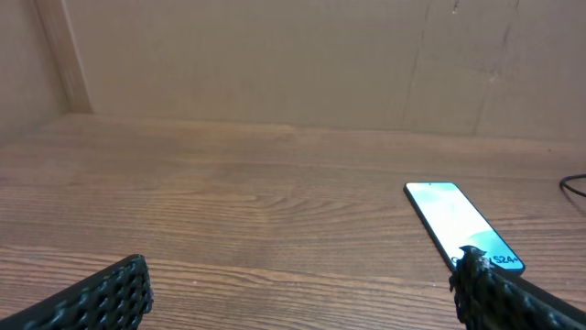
Between point (150, 85) and point (276, 160), which is further from where the shot was taken?
(A) point (150, 85) (B) point (276, 160)
(A)
What depth would a depth sensor at the camera report for point (499, 294)?
(A) 220 millimetres (B) 109 millimetres (C) 155 millimetres (D) 77 millimetres
(D)
Nearer to camera: point (364, 159), or point (404, 275)?
(A) point (364, 159) (B) point (404, 275)
(B)
I need to know if point (206, 49) is closer than 1000 millimetres to the camera.
(A) Yes (B) No
(A)
How far into the scene is point (535, 87), counting from the camera?
(A) 347 millimetres (B) 221 millimetres (C) 544 millimetres (D) 141 millimetres
(C)
Measure point (499, 294) to point (206, 49), straight line.
(A) 583 millimetres (B) 301 millimetres
(A)
how far point (364, 159) from point (404, 275)
(A) 167 millimetres (B) 238 millimetres
(B)
